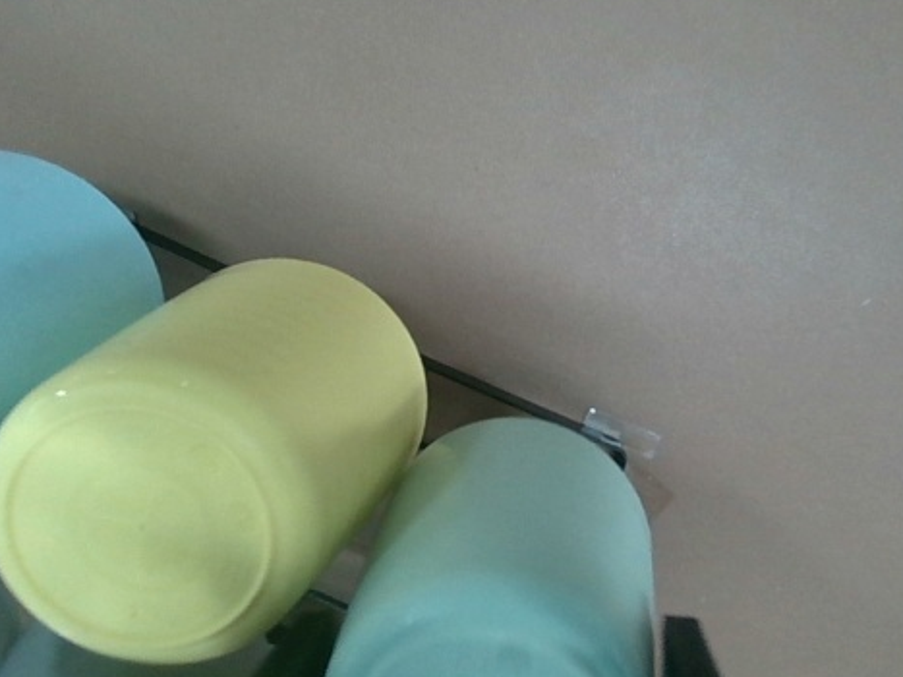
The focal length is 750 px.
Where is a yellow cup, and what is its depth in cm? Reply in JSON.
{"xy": [203, 461], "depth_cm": 12.5}
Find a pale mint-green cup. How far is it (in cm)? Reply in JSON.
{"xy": [494, 652], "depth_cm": 11.5}
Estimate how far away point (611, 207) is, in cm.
27.5
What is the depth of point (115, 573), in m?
0.126
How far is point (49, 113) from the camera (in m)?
0.266
